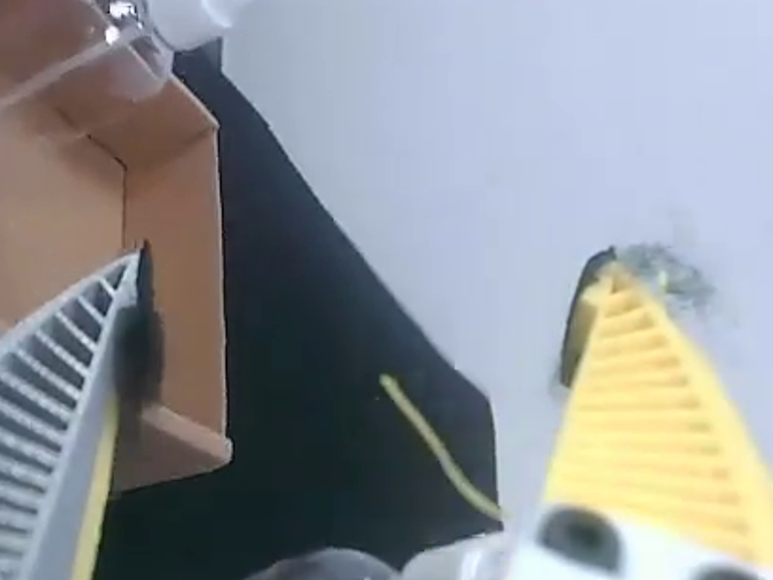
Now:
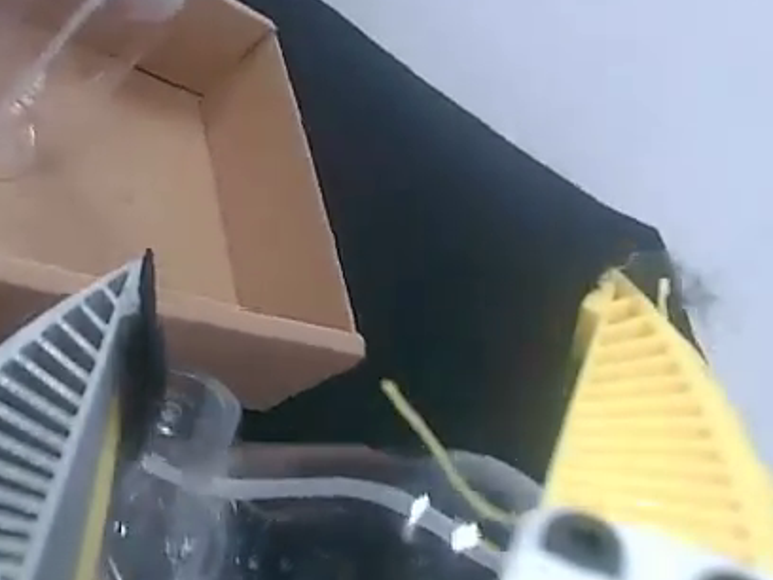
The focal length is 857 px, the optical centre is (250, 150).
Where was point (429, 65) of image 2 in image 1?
[321, 186]
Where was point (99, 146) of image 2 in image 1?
[23, 192]
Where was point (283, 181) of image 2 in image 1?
[189, 271]
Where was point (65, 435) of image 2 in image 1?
moved
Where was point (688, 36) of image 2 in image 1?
[556, 227]
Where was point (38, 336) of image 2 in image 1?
on the gripper
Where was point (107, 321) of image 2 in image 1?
on the gripper
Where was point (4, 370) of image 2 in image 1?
on the gripper
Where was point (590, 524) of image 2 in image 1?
on the gripper
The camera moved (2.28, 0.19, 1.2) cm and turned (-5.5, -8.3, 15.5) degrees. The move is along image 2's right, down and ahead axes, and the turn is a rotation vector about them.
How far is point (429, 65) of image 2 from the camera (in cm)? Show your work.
In image 1: (321, 186)
Lens distortion: small
With the camera's turn undone = (321, 186) rotated by (5.5, 8.3, -15.5) degrees = (443, 67)
Disparity in x = 443 − 429 = 14 px
Pixels from centre = 443 − 250 = 193 px
Depth = (focal length × move right − pixels from centre × move ahead) / disparity = (857 × 2.28 − 193 × 1.2) / 14 = (1953.96 − 231.6) / 14 = 1722.36 / 14 = 123.0 cm
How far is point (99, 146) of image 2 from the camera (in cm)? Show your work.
In image 1: (23, 192)
Lens distortion: small
With the camera's turn undone = (23, 192) rotated by (5.5, 8.3, -15.5) degrees = (159, 152)
Disparity in x = 159 − 99 = 60 px
Pixels from centre = 159 − 250 = -91 px
Depth = (focal length × move right − pixels from centre × move ahead) / disparity = (857 × 2.28 − (-91) × 1.2) / 60 = (1953.96 − (-109.2)) / 60 = 2063.16 / 60 = 34.4 cm
